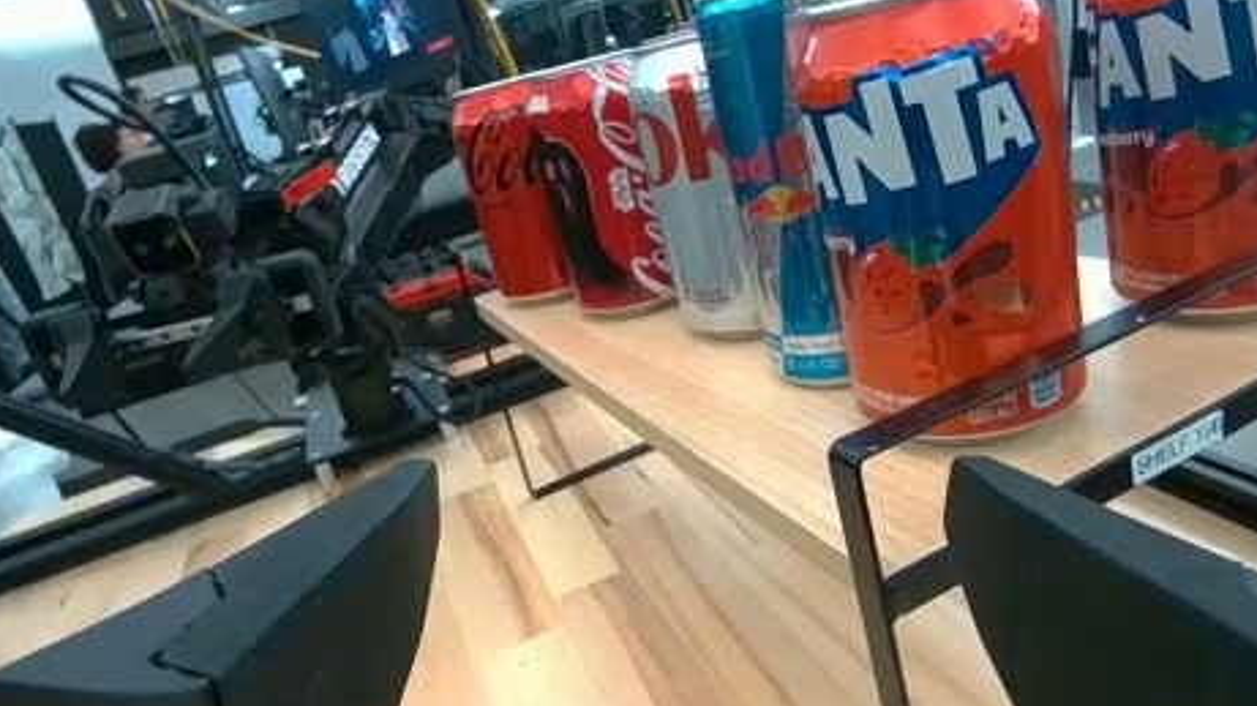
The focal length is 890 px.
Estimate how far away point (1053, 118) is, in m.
0.22
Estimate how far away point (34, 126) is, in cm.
458.3
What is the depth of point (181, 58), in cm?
478.0
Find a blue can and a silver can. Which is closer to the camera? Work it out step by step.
Blue can: at (740, 17), depth: about 27.4 cm
Silver can: at (672, 96), depth: about 33.7 cm
Compare the depths: 27.4 < 33.7
Answer: blue can
